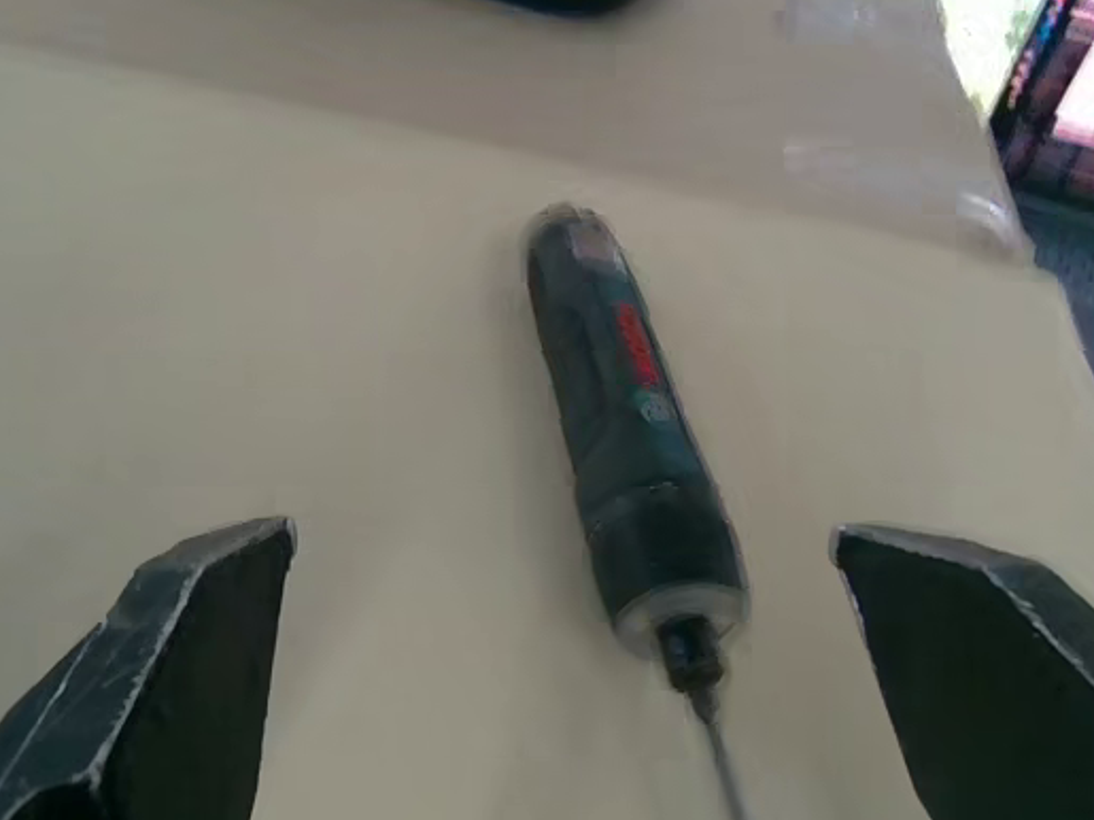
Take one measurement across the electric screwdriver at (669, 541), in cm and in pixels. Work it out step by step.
Real span ≈ 3.6 cm
Edge pixels: (590, 561), (732, 526)
Span in pixels = √((732 − 590)² + (561 − 526)²) = 146 px
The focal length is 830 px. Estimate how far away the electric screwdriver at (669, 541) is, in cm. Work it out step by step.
Depth = focal length × real span / span in pixels = 830 × 3.6 / 146 = 20.5 cm
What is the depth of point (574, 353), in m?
0.240
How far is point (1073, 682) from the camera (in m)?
0.065
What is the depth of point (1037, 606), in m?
0.071
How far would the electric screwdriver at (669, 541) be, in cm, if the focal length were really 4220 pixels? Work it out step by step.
Depth = focal length × real span / span in pixels = 4220 × 3.6 / 146 = 104.1 cm
